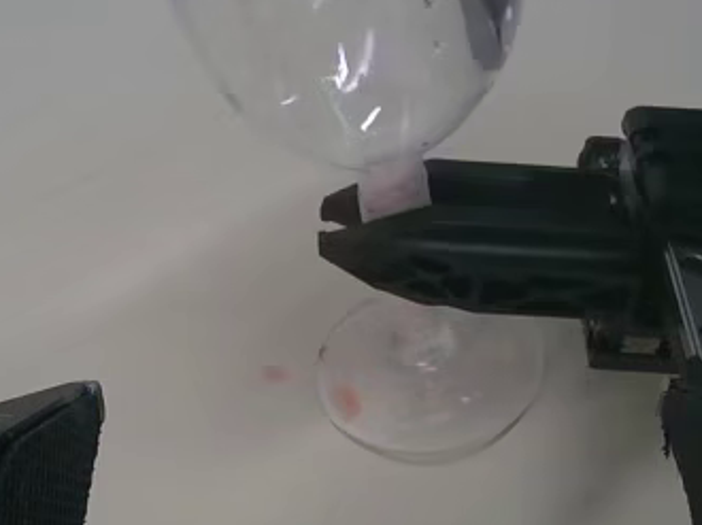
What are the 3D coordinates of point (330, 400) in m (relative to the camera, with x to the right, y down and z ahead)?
(-0.006, 0.040, 0.241)

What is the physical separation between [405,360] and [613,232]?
0.081 metres

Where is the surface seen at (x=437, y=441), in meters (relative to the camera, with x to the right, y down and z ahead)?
(0.023, 0.049, 0.228)

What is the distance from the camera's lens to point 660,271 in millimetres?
182

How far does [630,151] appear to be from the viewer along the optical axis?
0.671 ft

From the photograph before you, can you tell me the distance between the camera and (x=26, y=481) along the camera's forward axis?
74mm

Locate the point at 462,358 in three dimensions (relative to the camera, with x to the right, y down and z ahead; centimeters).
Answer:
(3.3, 2.9, 25.0)

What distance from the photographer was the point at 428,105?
17.4 centimetres

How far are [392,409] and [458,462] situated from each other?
2.4 centimetres

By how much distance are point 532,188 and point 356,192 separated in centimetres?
4.4

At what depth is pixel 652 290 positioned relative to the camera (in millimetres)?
189

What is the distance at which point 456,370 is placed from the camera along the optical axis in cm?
24.7

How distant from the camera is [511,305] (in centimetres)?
20.7

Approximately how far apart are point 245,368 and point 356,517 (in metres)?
0.062

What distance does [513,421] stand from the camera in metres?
0.232

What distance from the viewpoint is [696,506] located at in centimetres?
9.6
